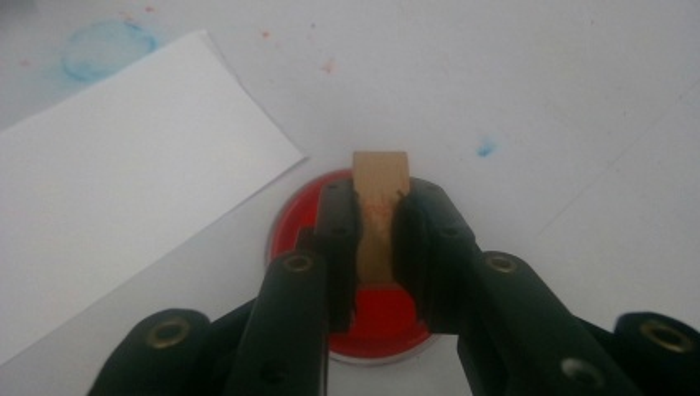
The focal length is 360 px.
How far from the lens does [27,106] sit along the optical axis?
0.18 metres

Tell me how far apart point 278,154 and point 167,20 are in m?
0.11

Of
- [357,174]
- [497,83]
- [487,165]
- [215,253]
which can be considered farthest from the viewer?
[497,83]

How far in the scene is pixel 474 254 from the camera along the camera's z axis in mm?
75

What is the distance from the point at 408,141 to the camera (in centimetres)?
18.2

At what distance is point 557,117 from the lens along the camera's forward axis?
19.3cm

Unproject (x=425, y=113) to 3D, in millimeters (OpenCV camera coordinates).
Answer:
(40, -45, 190)

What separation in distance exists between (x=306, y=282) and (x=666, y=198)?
0.652ft

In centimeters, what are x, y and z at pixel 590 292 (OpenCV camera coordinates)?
(10.5, 4.2, 15.5)

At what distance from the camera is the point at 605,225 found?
6.65 inches

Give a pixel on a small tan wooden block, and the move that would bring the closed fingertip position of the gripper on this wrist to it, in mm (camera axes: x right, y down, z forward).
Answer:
[380, 185], offset (0, -10, -8)

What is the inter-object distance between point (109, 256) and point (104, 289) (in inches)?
0.54

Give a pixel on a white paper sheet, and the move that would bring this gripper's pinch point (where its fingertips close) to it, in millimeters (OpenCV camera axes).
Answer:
[124, 174], offset (-113, -17, 53)

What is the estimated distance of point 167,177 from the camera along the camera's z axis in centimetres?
16.6

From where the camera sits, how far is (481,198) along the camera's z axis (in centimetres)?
17.1

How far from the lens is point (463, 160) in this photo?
0.587ft

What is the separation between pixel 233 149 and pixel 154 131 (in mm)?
41

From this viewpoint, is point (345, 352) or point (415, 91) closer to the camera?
point (345, 352)

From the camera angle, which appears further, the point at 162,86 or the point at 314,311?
the point at 162,86
